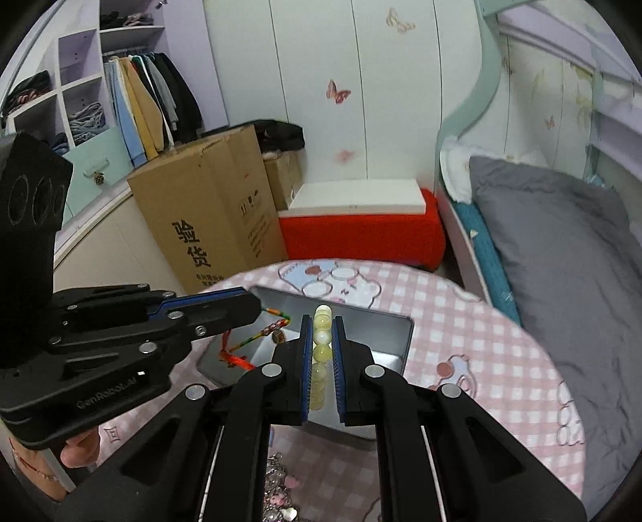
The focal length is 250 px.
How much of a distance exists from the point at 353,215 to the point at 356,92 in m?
0.617

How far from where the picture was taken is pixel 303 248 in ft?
3.927

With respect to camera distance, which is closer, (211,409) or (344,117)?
(211,409)

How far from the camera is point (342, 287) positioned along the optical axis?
0.284m

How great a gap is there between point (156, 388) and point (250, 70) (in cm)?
139.2

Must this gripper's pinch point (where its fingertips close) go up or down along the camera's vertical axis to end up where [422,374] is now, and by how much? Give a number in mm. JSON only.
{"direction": "down", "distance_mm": 65}

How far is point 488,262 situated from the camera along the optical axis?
647 mm

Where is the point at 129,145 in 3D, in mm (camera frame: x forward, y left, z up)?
(719, 792, 480)

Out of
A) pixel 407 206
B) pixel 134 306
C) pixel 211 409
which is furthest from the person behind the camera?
pixel 407 206

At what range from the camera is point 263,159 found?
971 millimetres

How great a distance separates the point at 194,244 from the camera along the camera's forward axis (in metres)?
0.841

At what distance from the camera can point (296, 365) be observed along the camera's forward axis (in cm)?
8.3

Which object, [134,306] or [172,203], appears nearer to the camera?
[134,306]

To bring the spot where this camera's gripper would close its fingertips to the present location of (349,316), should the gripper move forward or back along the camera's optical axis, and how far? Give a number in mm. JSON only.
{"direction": "forward", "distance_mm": 64}

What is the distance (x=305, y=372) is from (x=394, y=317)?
109mm

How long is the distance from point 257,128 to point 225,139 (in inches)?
11.53

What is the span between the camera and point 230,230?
0.767 meters

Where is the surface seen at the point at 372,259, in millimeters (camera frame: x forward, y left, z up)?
(1171, -247, 11)

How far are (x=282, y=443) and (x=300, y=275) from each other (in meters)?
0.200

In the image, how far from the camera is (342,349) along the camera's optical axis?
0.095 meters

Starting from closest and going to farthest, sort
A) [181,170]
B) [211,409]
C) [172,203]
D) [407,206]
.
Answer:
[211,409] → [181,170] → [172,203] → [407,206]

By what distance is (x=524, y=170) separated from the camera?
76.5cm

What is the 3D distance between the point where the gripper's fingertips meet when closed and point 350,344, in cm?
3.4

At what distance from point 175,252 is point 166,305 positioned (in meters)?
0.952

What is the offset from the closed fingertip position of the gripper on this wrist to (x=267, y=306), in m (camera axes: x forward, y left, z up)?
(0.098, 0.051, -0.006)

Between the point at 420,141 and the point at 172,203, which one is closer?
the point at 172,203

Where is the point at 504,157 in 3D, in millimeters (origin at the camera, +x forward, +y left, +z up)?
(981, -995, 562)
